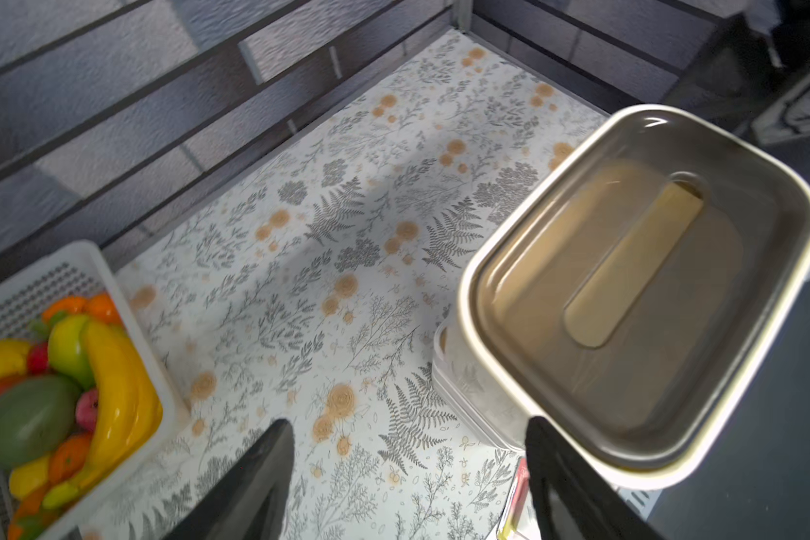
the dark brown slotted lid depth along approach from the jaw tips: 7.4 centimetres
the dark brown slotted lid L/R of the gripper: right
